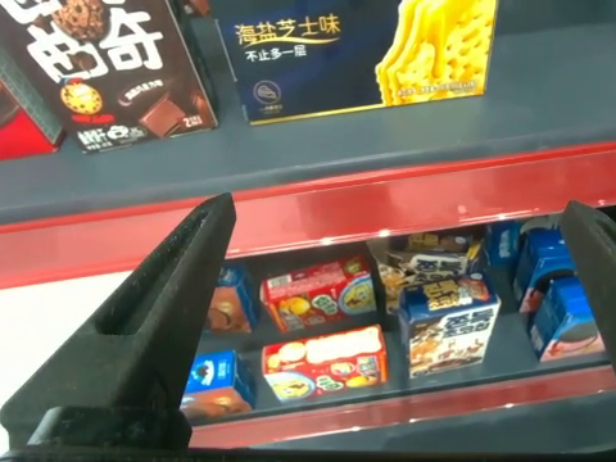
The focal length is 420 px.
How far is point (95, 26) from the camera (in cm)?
22.3
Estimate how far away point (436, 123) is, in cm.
27.1
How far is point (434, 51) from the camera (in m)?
0.263
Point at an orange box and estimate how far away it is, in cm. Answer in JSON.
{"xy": [331, 363], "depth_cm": 49.7}
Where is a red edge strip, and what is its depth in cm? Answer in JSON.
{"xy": [352, 207], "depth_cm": 25.6}
